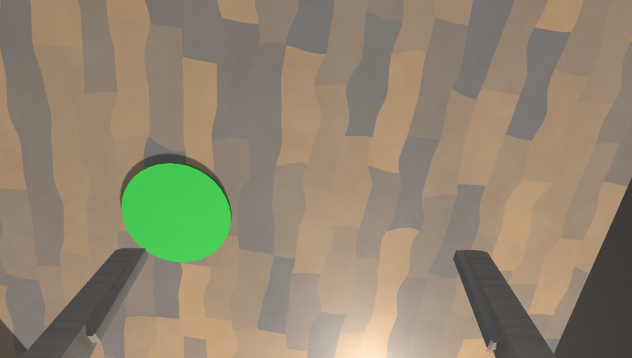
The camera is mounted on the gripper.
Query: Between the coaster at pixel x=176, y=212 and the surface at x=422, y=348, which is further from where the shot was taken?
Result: surface at x=422, y=348
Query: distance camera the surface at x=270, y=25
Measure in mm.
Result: 246
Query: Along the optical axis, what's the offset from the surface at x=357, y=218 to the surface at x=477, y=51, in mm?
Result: -39
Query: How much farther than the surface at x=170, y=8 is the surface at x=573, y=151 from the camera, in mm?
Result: 37
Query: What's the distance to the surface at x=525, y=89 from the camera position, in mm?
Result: 262
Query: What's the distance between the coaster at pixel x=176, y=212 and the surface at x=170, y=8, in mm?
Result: 151
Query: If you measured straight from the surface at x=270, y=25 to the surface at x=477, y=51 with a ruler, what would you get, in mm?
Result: 151
